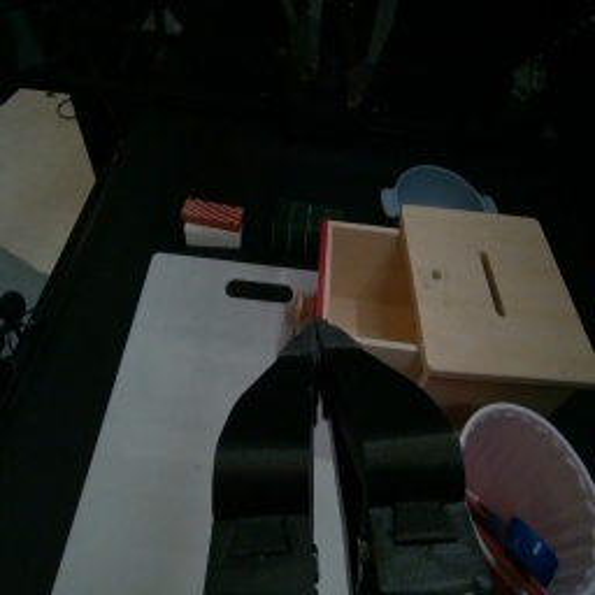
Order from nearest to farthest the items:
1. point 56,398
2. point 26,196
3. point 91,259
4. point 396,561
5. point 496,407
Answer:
point 396,561 → point 496,407 → point 56,398 → point 91,259 → point 26,196

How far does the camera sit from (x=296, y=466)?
72 mm

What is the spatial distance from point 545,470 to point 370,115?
489 mm

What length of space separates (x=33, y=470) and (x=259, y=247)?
0.298 m

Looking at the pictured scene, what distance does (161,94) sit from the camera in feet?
2.079

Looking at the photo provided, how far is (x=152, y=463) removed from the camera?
1.090 ft

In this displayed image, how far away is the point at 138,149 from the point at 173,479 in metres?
0.426

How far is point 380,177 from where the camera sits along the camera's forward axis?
23.21 inches

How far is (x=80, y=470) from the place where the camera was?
32.5 cm

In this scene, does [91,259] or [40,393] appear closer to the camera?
[40,393]

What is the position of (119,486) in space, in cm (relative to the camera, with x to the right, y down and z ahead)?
(-15.7, 12.5, 32.0)

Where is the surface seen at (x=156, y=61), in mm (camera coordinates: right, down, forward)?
(-255, -324, 659)

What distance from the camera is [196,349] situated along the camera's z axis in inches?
15.70

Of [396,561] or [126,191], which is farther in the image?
[126,191]

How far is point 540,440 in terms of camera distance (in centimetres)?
27.2

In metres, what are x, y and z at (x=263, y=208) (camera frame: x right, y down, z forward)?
(-0.048, -0.098, 0.530)

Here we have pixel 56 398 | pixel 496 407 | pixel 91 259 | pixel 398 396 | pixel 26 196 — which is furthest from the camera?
pixel 26 196

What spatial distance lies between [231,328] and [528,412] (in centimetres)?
29.0

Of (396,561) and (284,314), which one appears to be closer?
(396,561)

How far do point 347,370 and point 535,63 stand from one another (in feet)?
2.421

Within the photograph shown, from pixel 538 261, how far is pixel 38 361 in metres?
0.511

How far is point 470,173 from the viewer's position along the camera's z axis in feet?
2.034

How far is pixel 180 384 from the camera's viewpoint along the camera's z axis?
37.5cm
